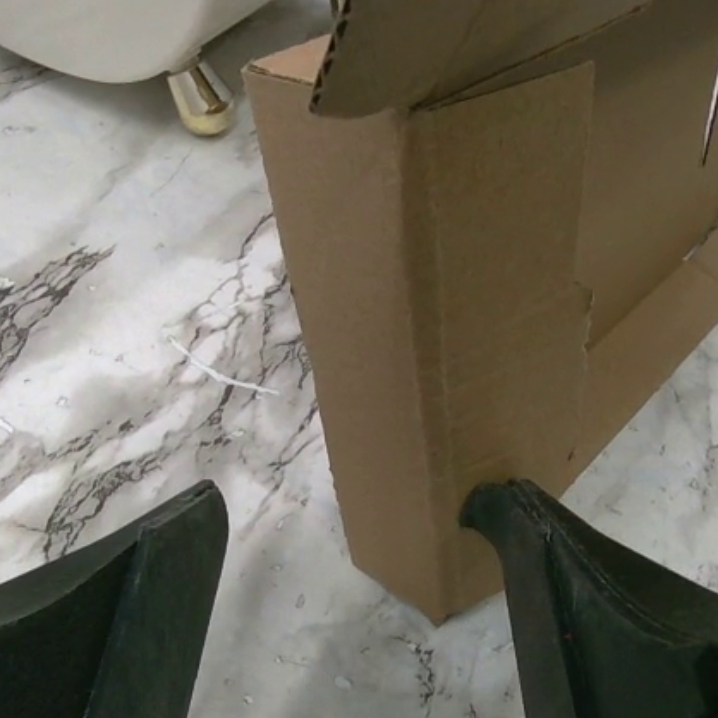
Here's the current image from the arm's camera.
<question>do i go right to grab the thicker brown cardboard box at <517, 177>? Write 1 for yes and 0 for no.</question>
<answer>1</answer>
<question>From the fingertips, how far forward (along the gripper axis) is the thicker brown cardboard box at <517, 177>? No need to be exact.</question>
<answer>2 centimeters or so.</answer>
